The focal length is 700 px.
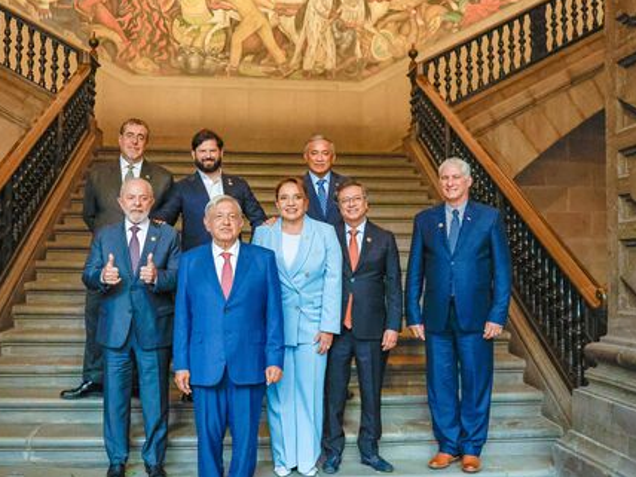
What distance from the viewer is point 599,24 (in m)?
7.91

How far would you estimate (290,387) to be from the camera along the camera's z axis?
336 cm

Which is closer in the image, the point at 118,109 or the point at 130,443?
the point at 130,443

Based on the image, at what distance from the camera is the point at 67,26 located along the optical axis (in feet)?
30.0

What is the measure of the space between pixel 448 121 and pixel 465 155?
470mm

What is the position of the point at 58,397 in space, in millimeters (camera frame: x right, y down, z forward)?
(-1482, 909, 3926)

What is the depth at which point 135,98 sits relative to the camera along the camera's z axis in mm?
9577

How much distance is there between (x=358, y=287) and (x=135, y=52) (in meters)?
7.26

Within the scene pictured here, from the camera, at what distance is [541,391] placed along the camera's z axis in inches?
166

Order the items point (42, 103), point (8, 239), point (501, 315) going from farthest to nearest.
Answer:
point (42, 103) > point (8, 239) > point (501, 315)

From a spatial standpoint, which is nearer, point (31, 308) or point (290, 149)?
point (31, 308)

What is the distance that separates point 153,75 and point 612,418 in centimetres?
799

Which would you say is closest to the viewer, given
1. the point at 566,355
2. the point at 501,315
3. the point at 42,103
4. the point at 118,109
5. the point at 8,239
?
the point at 501,315

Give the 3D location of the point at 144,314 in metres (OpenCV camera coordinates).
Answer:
(-0.80, 0.35, 3.21)

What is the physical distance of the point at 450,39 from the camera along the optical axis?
9777mm

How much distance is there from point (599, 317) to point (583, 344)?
0.23 m

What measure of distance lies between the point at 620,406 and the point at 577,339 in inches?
31.4

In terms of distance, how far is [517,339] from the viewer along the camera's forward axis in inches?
181

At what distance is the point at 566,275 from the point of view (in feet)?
13.4

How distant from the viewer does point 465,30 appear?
32.1 ft

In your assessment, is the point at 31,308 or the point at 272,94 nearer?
the point at 31,308

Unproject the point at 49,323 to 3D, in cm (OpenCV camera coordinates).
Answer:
(-184, 58, 469)

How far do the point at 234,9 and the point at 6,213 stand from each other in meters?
5.83
